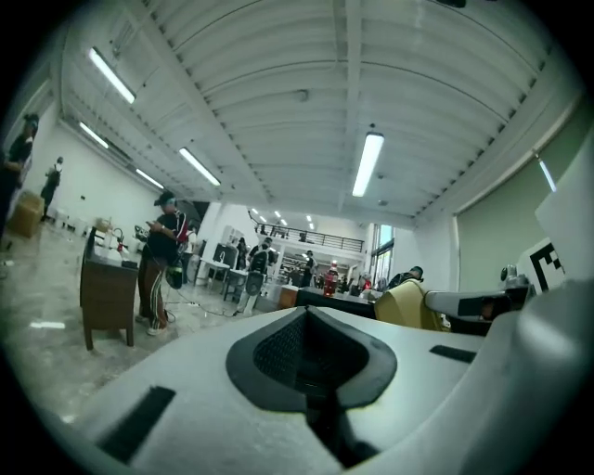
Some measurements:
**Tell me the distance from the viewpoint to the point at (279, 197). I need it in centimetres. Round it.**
363 cm

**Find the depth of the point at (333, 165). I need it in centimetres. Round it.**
215 cm

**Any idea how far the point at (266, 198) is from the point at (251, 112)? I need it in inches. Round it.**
87 in

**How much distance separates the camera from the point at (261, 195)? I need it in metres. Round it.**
3.39 m

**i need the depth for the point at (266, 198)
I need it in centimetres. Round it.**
354 cm

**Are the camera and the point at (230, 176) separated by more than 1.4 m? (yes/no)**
yes

